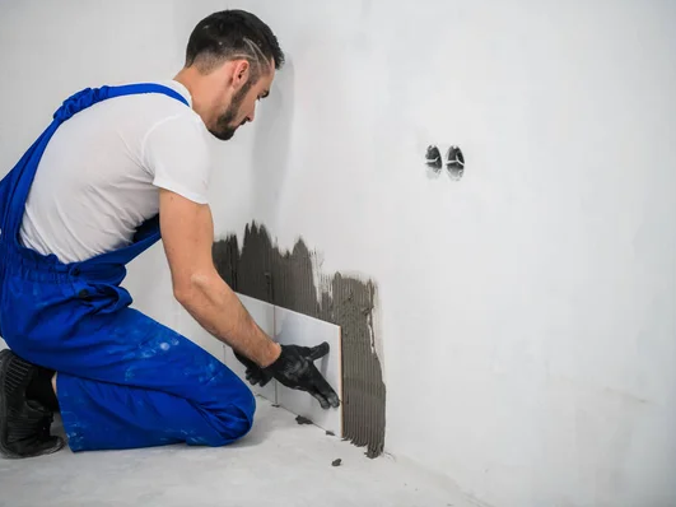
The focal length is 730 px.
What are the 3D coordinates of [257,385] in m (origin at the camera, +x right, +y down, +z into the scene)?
(-0.26, 0.43, 2.41)

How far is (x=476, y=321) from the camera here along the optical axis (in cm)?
157

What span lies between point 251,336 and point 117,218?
0.46 meters

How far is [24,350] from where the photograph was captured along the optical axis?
6.28 ft

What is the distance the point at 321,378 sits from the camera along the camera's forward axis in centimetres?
203

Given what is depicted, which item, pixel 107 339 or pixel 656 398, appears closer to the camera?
pixel 656 398

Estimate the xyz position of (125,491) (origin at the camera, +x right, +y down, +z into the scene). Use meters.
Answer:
(-0.50, 0.55, 1.71)

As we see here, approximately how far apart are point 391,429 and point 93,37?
164cm

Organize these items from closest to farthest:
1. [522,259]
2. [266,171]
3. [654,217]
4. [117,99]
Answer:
1. [654,217]
2. [522,259]
3. [117,99]
4. [266,171]

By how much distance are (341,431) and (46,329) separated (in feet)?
2.70

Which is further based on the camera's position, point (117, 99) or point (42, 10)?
point (42, 10)

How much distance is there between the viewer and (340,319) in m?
1.98

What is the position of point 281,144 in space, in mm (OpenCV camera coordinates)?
(-165, -321, 2162)

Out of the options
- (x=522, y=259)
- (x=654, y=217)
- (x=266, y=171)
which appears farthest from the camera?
(x=266, y=171)

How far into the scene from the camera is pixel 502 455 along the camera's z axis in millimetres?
1540

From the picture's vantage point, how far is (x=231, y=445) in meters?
2.00

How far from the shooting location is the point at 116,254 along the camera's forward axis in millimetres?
1915

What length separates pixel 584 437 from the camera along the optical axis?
1367mm

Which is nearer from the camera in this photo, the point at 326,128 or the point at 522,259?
the point at 522,259

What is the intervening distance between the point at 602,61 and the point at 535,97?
0.15 meters

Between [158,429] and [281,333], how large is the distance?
47 cm

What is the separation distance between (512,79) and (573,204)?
28cm

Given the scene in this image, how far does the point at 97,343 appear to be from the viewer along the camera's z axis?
190 cm
